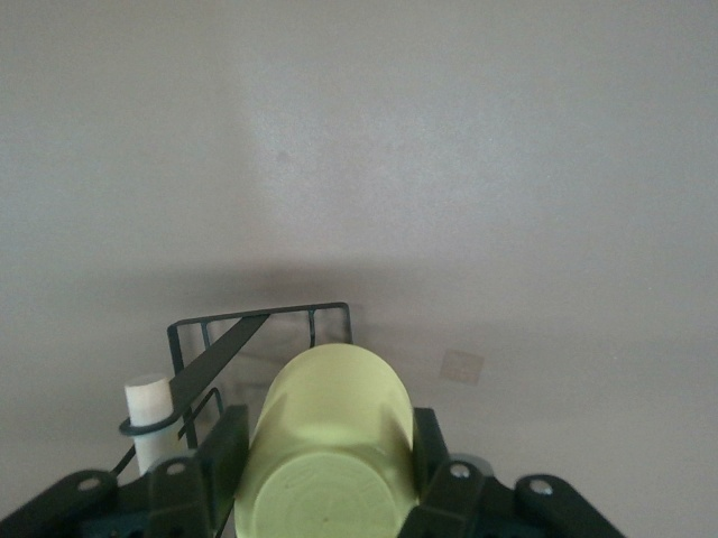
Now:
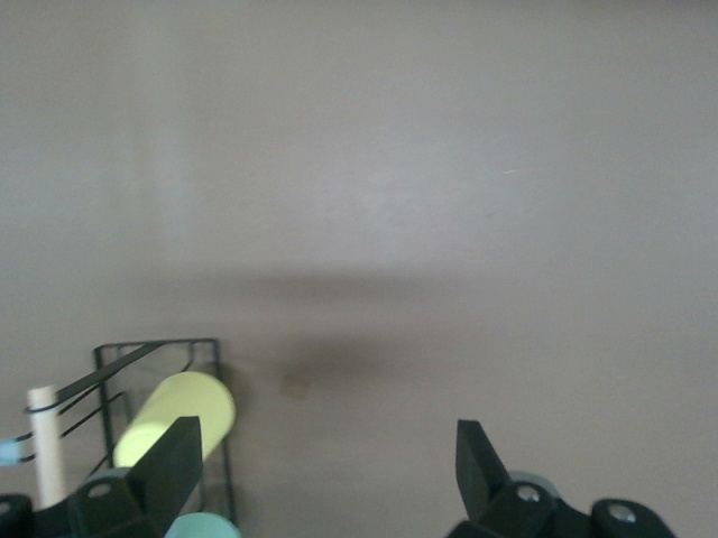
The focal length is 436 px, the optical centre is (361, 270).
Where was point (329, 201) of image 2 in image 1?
[507, 86]
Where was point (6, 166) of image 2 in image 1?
[20, 61]
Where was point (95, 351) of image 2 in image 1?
[170, 330]
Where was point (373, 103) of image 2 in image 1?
out of view
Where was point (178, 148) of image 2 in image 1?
[280, 18]
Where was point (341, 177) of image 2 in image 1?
[525, 49]
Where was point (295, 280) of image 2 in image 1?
[460, 208]
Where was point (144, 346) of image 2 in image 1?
[243, 321]
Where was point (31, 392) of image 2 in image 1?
[130, 391]
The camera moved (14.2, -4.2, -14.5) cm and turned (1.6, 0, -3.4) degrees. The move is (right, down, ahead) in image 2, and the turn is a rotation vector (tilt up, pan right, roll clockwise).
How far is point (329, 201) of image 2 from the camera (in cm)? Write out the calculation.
Same point in image 1: (507, 86)
Lens distortion: small
Without the rotation = (507, 86) rotated by (-1.6, 0, 3.4) degrees = (516, 109)
Shift in x = 516 - 329 = 187 px
Pixels from centre = 516 - 361 = 155 px
Depth = (focal length · move right - pixels from centre · move ahead) / shift = (436 · 14.2 - 155 · (-14.5)) / 187 = (6191.2 - (-2247.5)) / 187 = 8438.7 / 187 = 45.1 cm
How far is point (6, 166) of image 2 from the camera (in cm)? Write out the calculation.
Same point in image 1: (20, 61)
Lens distortion: small
Without the rotation = (20, 61) rotated by (-1.6, 0, 3.4) degrees = (37, 56)
Shift in y = 56 - 166 = -110 px
Pixels from centre = 56 - 270 = -214 px
Depth = (focal length · move down - pixels from centre · move ahead) / shift = (436 · (-4.2) - (-214) · (-14.5)) / (-110) = (-1831.2 - 3103) / (-110) = -4934.2 / (-110) = 44.9 cm
